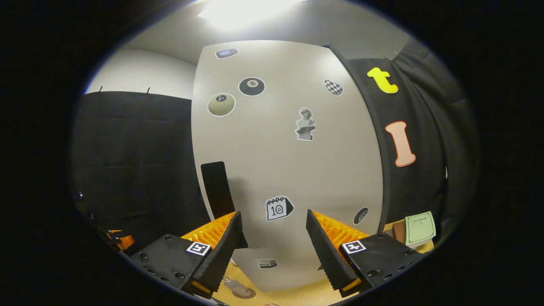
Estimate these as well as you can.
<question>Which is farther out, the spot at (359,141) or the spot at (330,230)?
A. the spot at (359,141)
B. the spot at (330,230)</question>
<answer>A. the spot at (359,141)</answer>
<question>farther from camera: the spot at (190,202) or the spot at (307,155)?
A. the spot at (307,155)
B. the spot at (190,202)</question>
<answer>B. the spot at (190,202)</answer>
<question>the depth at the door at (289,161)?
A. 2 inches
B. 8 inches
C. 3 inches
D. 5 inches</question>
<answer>B. 8 inches</answer>
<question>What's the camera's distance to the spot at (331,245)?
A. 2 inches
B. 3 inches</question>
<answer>B. 3 inches</answer>
